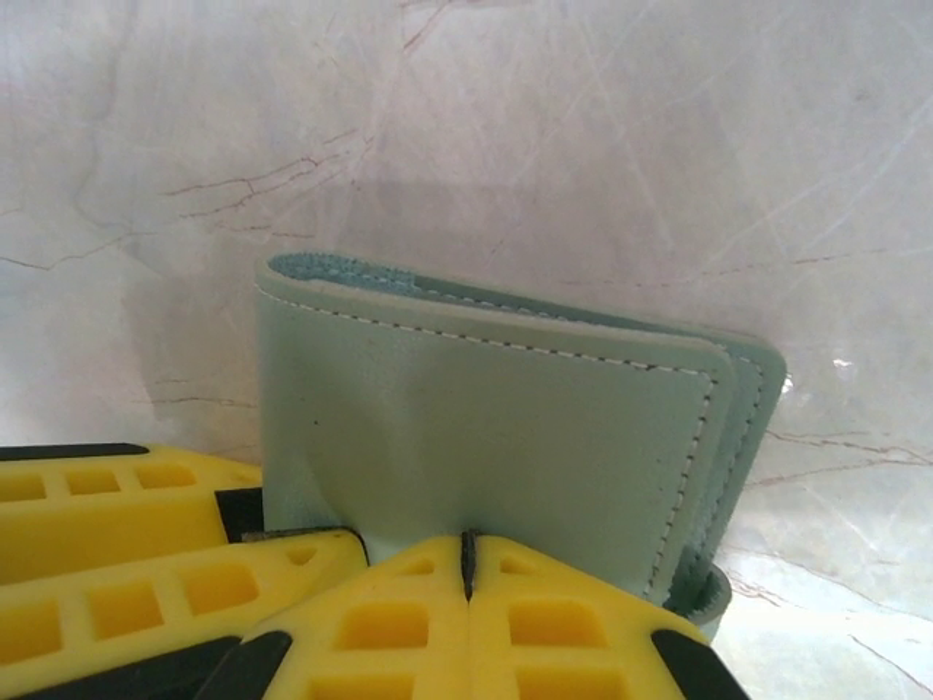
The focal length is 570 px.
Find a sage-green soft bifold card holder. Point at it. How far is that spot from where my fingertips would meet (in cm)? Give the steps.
Where the fingertips would meet: at (468, 568), depth: about 9.3 cm
Sage-green soft bifold card holder: at (432, 407), depth: about 8.3 cm
Ahead = object depth - fingertip depth = 8.3 - 9.3 = -1.0 cm
Right of the fingertips: about -0.5 cm
Down from the fingertips: about -2.7 cm
Distance = sqrt(ahead^2 + right^2 + down^2) = sqrt((-1.0)^2 + (-0.5)^2 + (-2.7)^2) = 2.9 cm
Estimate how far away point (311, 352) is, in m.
0.086
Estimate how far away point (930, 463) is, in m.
0.086
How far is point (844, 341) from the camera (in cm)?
8.2
